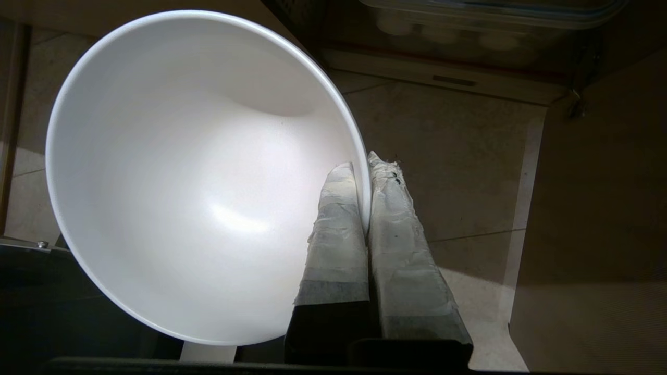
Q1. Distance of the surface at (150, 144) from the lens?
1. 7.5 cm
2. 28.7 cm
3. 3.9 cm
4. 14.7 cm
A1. 4

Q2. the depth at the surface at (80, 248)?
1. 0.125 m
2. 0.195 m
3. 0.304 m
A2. 1

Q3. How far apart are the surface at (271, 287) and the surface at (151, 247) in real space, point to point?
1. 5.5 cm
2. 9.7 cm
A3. 1

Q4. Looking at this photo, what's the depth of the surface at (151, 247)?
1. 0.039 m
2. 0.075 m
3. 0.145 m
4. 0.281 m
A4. 3

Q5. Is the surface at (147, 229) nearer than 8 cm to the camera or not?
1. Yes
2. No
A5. 2

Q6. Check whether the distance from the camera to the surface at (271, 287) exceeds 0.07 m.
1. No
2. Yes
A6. 2

